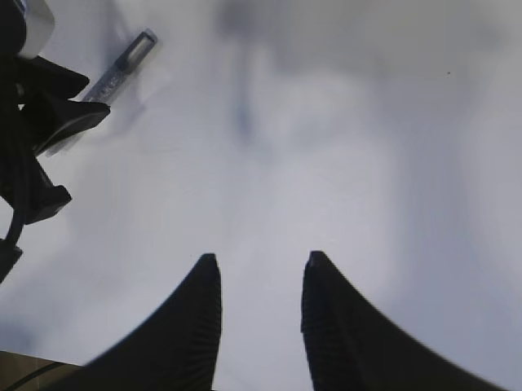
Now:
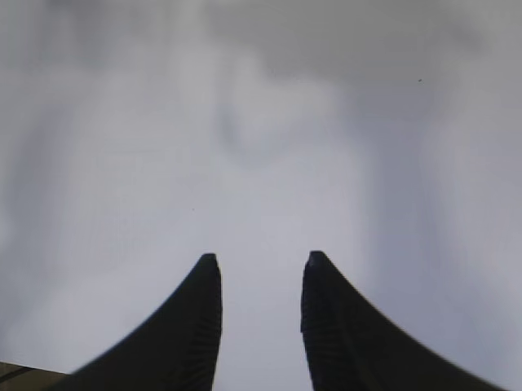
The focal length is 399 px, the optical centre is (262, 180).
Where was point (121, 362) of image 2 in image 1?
on the gripper
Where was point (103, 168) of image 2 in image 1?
[129, 167]
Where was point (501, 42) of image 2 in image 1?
out of view
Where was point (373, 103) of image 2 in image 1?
[398, 97]
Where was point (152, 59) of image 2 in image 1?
[175, 59]
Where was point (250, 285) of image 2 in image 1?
[275, 282]
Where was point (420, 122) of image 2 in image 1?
[448, 116]
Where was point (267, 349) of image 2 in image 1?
[292, 346]
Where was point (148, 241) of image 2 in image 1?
[174, 239]
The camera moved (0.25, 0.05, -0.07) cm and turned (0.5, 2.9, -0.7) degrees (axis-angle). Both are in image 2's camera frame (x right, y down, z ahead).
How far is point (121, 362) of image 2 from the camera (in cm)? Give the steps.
Same point in image 1: it moves with the camera, so can't triangulate
Depth by eye ≈ 6.7 cm
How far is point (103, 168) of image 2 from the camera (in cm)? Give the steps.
Same point in image 1: (129, 167)
Lens distortion: small
Without the rotation = (129, 167) rotated by (-0.5, -2.9, 0.7) degrees = (106, 168)
Disparity in x = 106 - 103 = 3 px, too small to triangulate
Depth by eye ≈ 32.6 cm
